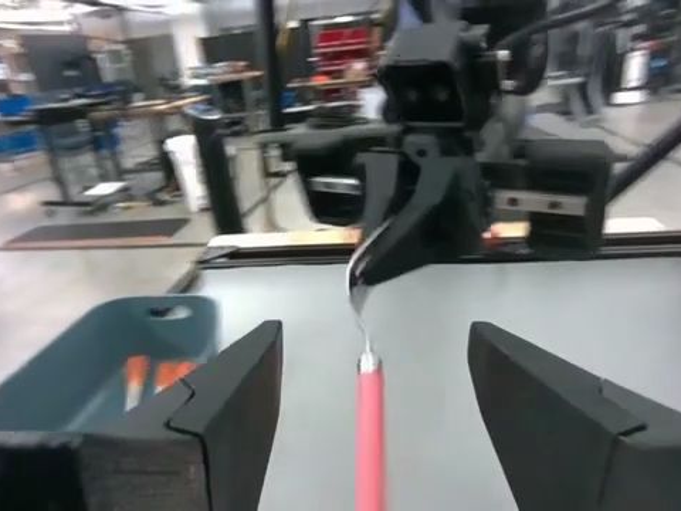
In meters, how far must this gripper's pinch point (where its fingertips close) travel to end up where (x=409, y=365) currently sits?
0.369

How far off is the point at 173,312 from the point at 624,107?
4.863m

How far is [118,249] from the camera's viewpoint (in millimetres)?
3283

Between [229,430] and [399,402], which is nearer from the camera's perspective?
[229,430]

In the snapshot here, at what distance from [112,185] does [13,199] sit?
4.031ft

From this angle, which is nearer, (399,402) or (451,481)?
(451,481)

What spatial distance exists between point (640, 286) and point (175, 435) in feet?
2.065

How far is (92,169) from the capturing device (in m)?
4.546

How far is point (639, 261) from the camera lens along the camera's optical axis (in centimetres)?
61.0

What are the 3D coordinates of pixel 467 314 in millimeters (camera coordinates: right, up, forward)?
(147, -69, 536)

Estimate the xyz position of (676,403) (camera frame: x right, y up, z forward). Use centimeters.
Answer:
(28.2, -12.5, 38.4)

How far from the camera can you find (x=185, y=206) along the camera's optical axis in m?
4.100

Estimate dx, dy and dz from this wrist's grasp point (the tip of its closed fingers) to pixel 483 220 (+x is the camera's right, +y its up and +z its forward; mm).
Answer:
(69, 39, 142)

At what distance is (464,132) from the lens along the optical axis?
259mm

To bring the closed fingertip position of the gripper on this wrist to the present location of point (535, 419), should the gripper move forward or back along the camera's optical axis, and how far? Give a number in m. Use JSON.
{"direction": "back", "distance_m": 0.032}

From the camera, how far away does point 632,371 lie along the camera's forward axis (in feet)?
1.394

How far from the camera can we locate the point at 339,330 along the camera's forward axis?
533 mm

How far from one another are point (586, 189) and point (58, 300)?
2.989 meters

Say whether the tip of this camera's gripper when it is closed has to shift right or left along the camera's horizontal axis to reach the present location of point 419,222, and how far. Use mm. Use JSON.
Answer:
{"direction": "right", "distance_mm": 30}

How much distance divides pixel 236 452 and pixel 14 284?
11.412 ft

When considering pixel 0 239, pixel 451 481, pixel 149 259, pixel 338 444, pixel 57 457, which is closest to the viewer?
pixel 57 457

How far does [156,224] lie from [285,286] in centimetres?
333.6

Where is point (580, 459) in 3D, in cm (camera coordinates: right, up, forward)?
(3.5, -3.0, 6.6)

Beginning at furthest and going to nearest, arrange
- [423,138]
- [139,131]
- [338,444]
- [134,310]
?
[139,131], [134,310], [338,444], [423,138]

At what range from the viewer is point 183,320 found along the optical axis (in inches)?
19.29

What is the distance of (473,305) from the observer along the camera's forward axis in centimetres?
55.0

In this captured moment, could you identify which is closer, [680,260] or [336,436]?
[336,436]
